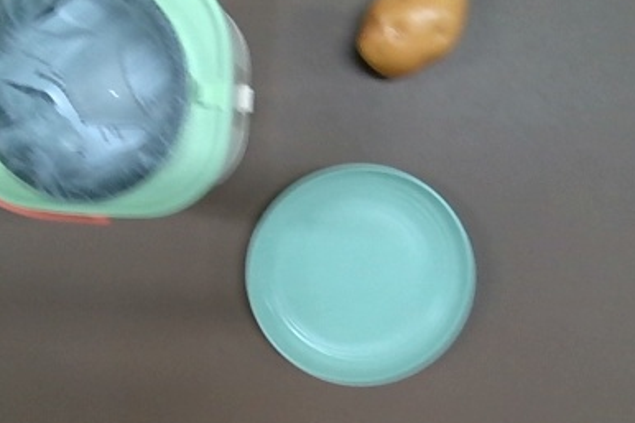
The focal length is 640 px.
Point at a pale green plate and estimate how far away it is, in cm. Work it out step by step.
Location: (362, 277)
Opposite edges: (247, 274), (474, 274)
Size in pixels = 474 − 247 = 227 px
Real size ≈ 20.1 cm
Distance = focal length × real size / size in pixels = 640 × 20.1 / 227 = 56.7 cm
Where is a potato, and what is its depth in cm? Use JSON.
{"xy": [413, 22], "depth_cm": 47.4}
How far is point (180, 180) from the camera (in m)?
0.399
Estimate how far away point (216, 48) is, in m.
0.379
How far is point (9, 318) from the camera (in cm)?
62.3
